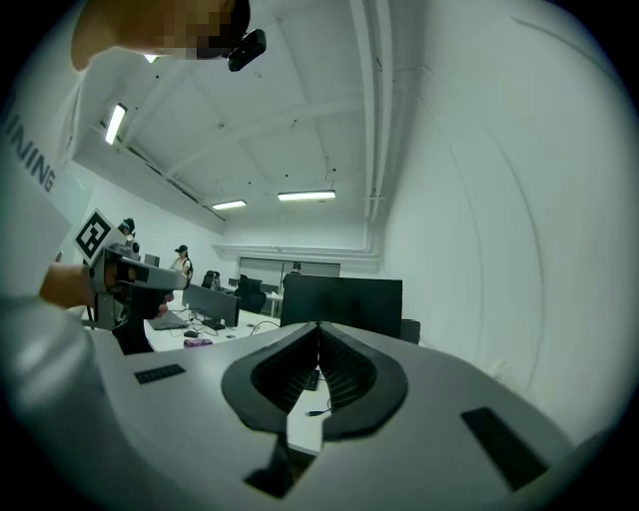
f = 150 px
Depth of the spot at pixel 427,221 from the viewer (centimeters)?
I'd estimate 116.8 centimeters.
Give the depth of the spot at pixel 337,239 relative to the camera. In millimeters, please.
I'd say 3985 millimeters.
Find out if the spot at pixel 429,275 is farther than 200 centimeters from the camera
No
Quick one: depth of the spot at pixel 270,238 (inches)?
Close to 180.6 inches.
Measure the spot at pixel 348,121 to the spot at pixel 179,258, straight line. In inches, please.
Looks like 157.8 inches.
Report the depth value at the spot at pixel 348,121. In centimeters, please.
Somewhere near 179.2 centimeters.
